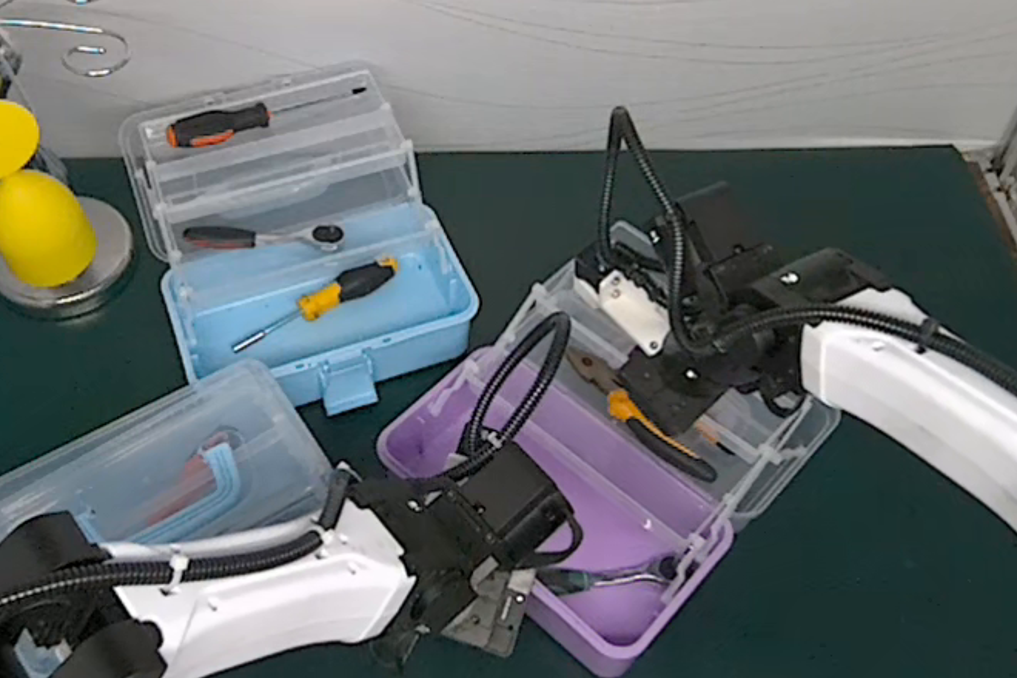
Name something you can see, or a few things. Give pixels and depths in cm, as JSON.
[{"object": "yellow cone on metal stand", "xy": [50, 247], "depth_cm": 96.8}, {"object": "orange black screwdriver in lid", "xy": [194, 131], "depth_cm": 105.9}]
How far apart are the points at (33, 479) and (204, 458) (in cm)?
12.9
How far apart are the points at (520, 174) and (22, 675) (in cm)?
70.0
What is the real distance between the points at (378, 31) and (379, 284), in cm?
25.5
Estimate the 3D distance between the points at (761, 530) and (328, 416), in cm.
38.7
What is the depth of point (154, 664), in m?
0.456
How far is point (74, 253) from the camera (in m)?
0.995
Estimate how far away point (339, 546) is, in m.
0.586
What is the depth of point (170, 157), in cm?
104.9
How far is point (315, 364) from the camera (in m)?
0.978
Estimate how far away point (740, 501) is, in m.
0.875
